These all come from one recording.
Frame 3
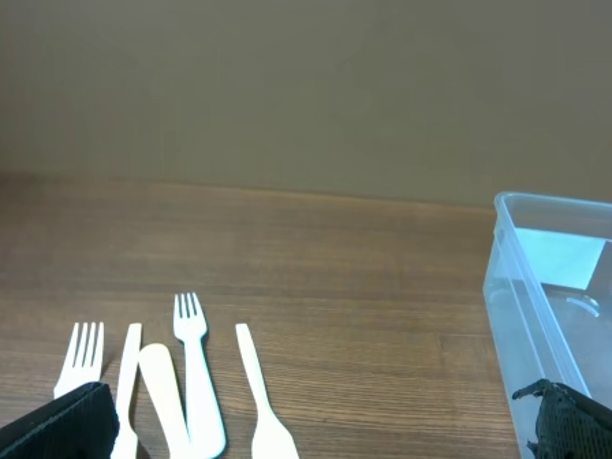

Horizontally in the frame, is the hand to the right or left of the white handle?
right
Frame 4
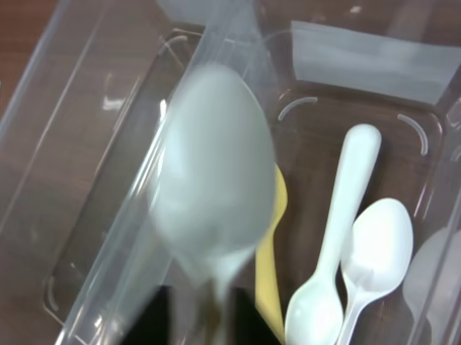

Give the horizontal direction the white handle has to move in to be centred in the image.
left
